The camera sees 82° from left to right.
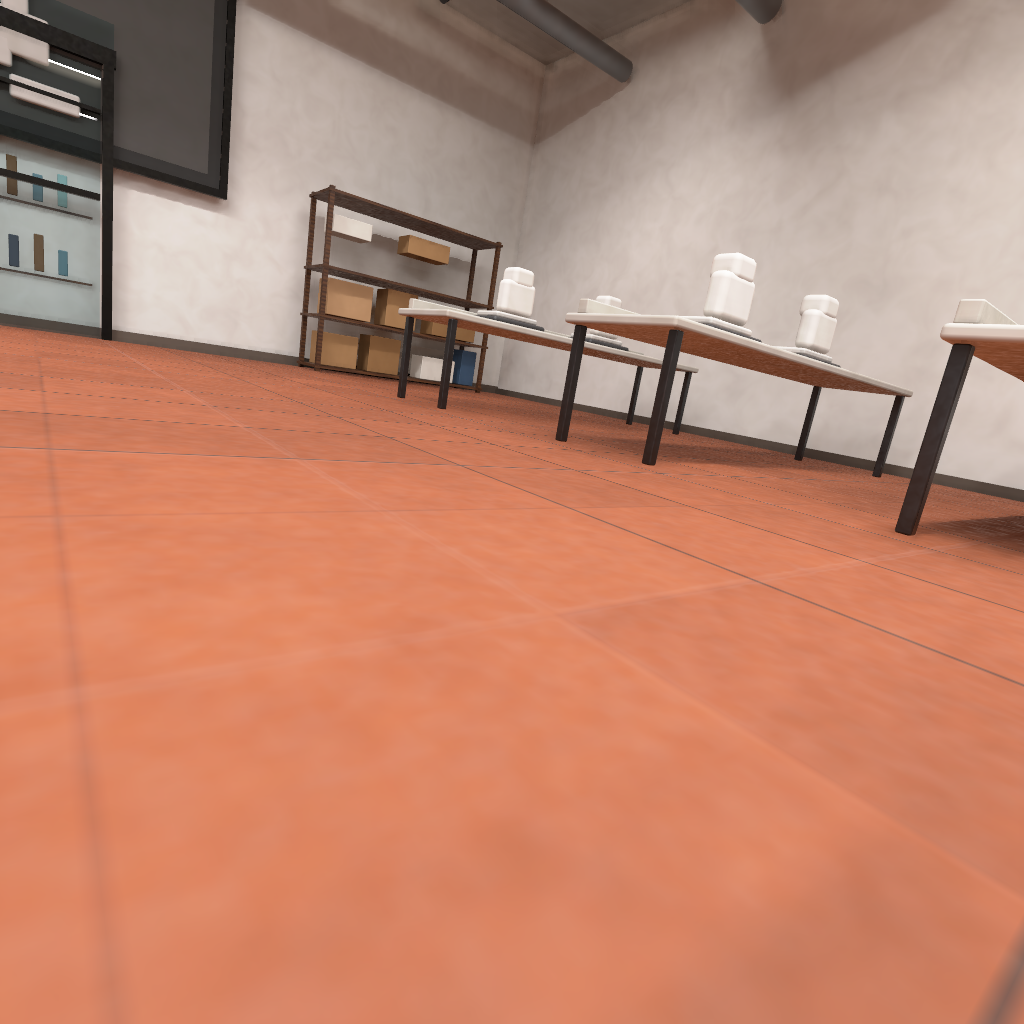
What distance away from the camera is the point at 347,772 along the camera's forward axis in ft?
1.66

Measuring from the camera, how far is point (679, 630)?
94.7 cm

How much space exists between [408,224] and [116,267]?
3.86 meters

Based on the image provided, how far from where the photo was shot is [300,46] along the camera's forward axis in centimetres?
778.0

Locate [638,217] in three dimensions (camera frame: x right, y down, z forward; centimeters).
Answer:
(182.4, -424.6, 852.4)

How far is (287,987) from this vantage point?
1.086 feet

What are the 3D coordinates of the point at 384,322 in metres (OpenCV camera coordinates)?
(-1.874, -2.785, 8.689)

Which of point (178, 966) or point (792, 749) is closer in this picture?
point (178, 966)

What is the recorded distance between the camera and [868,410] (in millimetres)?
6215

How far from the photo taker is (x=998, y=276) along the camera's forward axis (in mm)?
5362

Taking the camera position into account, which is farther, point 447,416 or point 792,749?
point 447,416

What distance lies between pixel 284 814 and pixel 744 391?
768.5 centimetres

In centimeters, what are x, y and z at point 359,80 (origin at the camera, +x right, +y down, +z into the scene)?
(-214.6, -607.1, 831.8)

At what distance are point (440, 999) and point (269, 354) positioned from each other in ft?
30.00

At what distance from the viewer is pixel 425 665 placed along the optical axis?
2.321ft

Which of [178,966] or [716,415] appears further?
[716,415]

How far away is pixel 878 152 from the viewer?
6.10 meters

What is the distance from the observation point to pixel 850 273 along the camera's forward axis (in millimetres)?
6330

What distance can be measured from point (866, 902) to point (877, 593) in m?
1.08

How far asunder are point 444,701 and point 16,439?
4.927 ft

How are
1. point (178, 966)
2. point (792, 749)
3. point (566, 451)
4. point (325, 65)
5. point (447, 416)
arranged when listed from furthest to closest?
point (325, 65), point (447, 416), point (566, 451), point (792, 749), point (178, 966)

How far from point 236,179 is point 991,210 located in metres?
8.48

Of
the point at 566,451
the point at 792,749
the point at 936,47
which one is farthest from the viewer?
the point at 936,47
